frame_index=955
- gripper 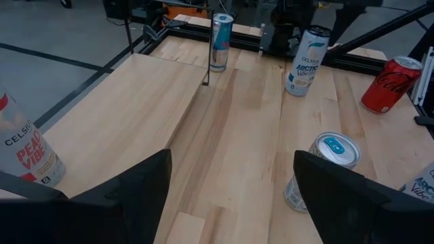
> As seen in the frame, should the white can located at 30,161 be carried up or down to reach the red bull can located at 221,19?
up
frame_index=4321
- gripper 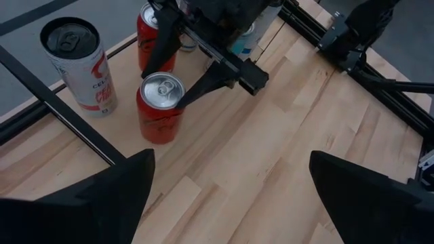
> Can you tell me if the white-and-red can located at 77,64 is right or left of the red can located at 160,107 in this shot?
left
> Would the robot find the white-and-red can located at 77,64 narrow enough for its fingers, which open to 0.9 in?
no
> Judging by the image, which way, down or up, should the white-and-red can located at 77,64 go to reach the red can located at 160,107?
down
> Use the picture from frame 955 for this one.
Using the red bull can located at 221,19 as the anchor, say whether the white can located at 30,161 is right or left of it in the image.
left
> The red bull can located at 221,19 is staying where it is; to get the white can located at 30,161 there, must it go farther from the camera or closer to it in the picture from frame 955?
farther
